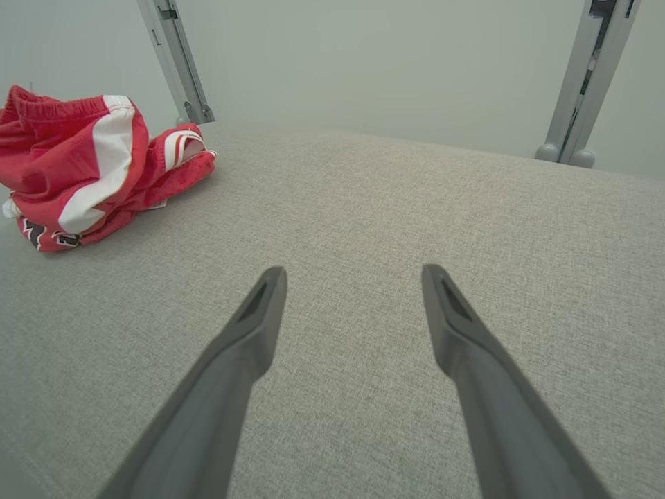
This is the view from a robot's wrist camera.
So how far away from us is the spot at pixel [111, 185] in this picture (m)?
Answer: 0.298 meters
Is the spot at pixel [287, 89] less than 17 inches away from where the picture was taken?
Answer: No
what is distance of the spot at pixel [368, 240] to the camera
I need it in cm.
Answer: 29.3 centimeters
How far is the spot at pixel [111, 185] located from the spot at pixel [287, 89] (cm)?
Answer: 72.9 centimeters
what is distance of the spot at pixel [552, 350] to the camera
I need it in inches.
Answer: 7.9 inches
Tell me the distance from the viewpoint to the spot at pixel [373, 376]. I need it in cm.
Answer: 20.6 centimeters
